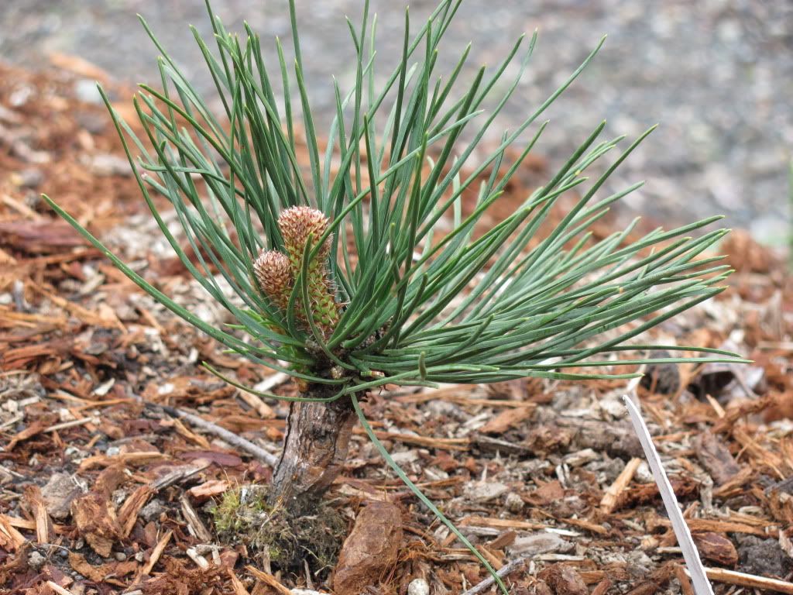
**How far away from the viewer does the tree trunk sit? A rough figure will do. Tell me briefly.**
I'd estimate 38 centimeters.

**Is the distance from the camera to the wood chip seen at (x=619, y=486) smaller than the distance from the camera to the brown pollen cone seen at (x=274, y=276)? Write 1 for yes and 0 for no.**
0

**What's the distance to the dry bark fragment seen at (x=715, y=458) from the camera position? A rough figure will do. Tell me briefly.**
Maybe 46 centimeters.

**Distance of the new growth bud seen at (x=292, y=266) from the lens? A rough figure will do. Tell me briefly.**
Estimated at 36 centimeters.

**Of point (x=773, y=344) and point (x=4, y=428), which lies nearer to the camera? Tell me briefly.**
Point (x=4, y=428) is in front.

**From where this photo was taken, how far away is the thin stick seen at (x=221, y=434)? A rough figure will do. Tell me briefly.**
Estimated at 44 centimeters.

